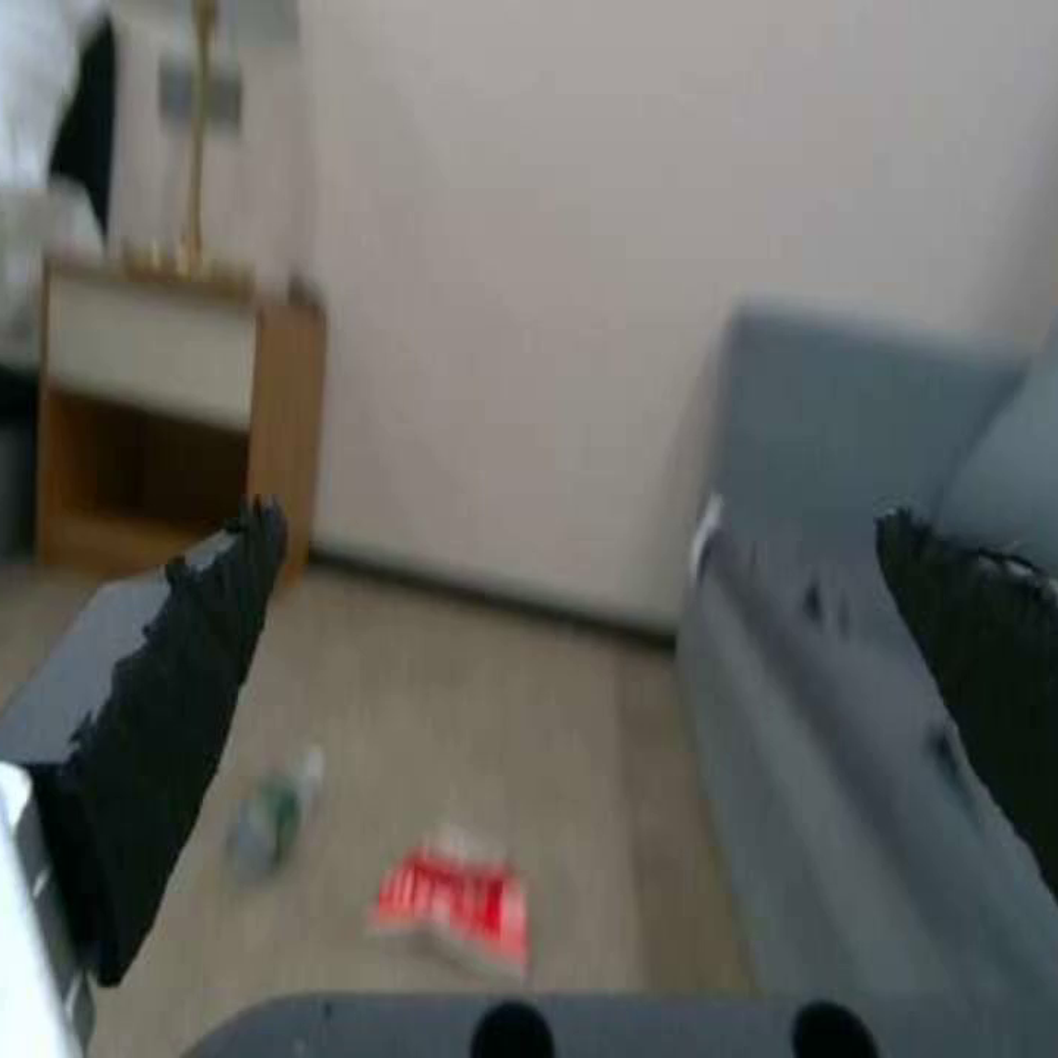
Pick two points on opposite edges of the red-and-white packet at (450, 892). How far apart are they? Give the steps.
Real size ≈ 15.4 cm
Edges: (388, 871), (526, 918)
Size in the image = √((526 − 388)² + (918 − 871)²) = 146 px
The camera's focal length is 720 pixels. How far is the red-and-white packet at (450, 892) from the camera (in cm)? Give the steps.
Depth = focal length × real size ÷ size in the image = 720 × 15.4 ÷ 146 = 75.9 cm
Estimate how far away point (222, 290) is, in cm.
120.8
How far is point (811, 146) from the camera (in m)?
1.416
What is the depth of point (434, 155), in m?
1.493
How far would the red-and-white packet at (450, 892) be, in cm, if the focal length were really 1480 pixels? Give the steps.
Depth = focal length × real size ÷ size in the image = 1480 × 15.4 ÷ 146 = 156.1 cm
